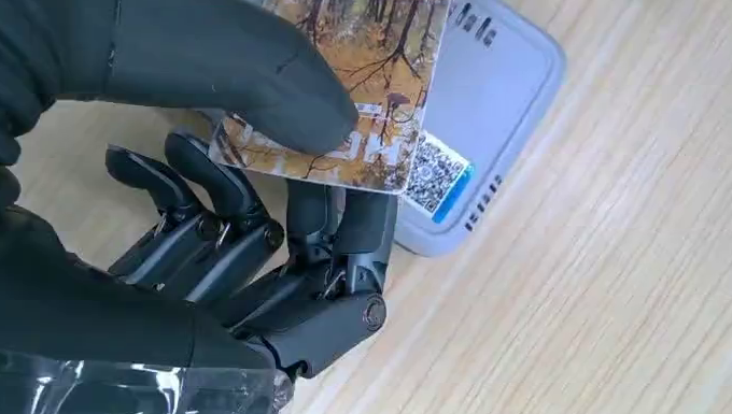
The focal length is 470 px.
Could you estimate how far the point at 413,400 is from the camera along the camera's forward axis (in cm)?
16.9

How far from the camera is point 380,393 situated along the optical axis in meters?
0.168

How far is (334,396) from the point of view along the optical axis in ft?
0.547

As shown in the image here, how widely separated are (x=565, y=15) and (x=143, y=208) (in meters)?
0.172

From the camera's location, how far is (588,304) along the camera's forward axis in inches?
7.08

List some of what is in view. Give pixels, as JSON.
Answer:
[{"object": "sensor", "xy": [488, 100]}]

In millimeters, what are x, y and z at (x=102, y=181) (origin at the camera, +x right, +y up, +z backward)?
(-93, 9, -158)

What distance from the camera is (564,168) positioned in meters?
0.178

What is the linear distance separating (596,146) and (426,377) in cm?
10.8

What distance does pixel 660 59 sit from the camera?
0.185 metres

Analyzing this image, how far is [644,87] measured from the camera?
0.184 metres

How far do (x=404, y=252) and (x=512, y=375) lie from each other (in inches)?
2.42

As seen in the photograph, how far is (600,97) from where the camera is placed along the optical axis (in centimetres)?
18.1

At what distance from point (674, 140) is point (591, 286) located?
0.218ft

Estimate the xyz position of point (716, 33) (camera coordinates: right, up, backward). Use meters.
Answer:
(0.139, 0.069, -0.189)
